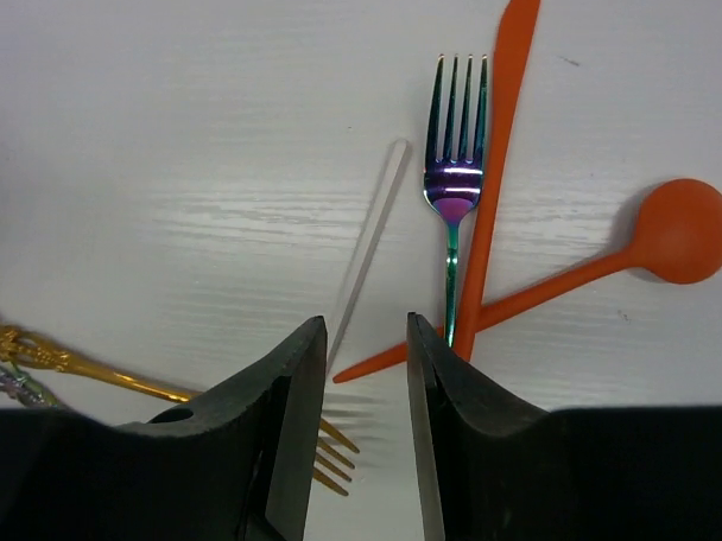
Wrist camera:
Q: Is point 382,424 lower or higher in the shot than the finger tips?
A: Point 382,424 is lower in the shot.
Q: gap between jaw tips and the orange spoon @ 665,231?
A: The orange spoon @ 665,231 is 125 mm away.
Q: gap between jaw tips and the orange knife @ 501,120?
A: The orange knife @ 501,120 is 104 mm away.
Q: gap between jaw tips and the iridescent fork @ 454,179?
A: The iridescent fork @ 454,179 is 76 mm away.
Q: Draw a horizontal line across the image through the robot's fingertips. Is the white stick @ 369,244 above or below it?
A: In the image, the white stick @ 369,244 is above the robot's fingertips.
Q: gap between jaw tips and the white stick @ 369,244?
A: The white stick @ 369,244 is 59 mm away.
